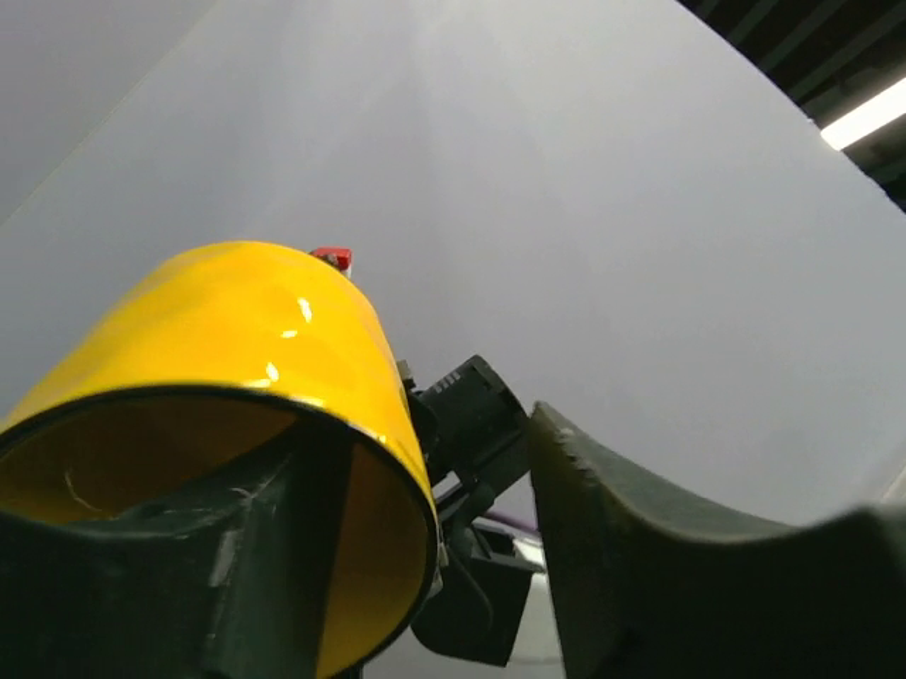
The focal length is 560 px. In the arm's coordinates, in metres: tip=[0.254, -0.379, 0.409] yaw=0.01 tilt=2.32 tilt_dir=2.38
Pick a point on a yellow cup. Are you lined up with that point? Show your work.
Yellow cup: pixel (249, 321)
Going straight down, the gripper lands at: (371, 496)
Error right in the image ≈ -0.040 m
Error up in the image ≈ -0.040 m, after correcting for the viewing angle (in raw pixels, the point is above the landing spot)
Image right, in the arm's axes = (cos(yaw), sin(yaw)) = (cos(0.01), sin(0.01)) = (1.000, 0.010)
Image up, in the arm's axes = (-sin(yaw), cos(yaw)) = (-0.010, 1.000)
Move = error right * image right + error up * image up = -0.040 * (1.000, 0.010) + (-0.040) * (-0.010, 1.000) = (-0.040, -0.040) m
New position = tip + move = (0.254, -0.379) + (-0.040, -0.040) = (0.214, -0.419) m
Length of the move = sqrt((-0.040)^2 + (-0.040)^2) = 0.057 m
Lined up (within 0.02 m)? 0.057 >= 0.02, so no
